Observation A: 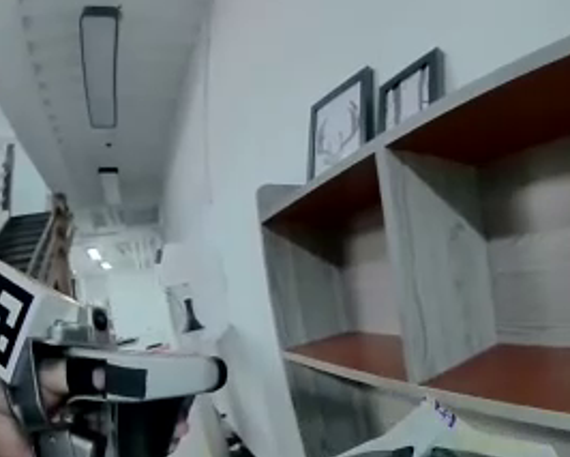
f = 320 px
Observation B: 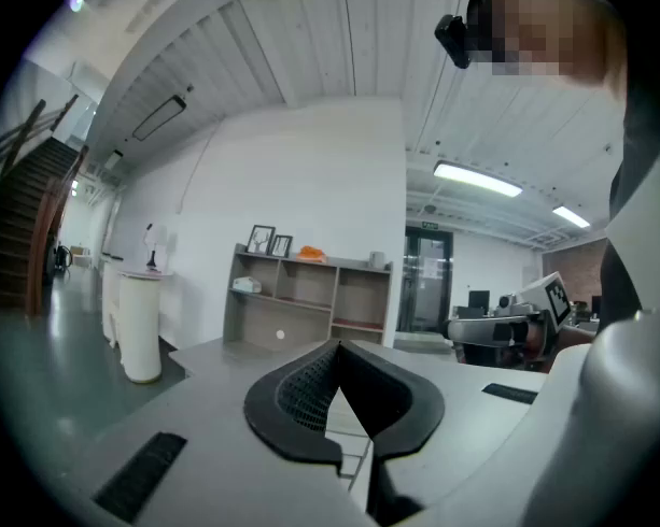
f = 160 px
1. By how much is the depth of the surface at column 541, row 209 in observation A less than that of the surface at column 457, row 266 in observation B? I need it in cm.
266.1 cm
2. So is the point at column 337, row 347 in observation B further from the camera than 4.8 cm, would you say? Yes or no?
Yes
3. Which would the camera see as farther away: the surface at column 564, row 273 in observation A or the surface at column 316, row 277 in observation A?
The surface at column 316, row 277 in observation A
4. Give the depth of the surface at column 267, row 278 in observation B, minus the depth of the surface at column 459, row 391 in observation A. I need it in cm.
77.6 cm
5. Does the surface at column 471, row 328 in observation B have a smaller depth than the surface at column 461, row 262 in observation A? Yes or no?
Yes
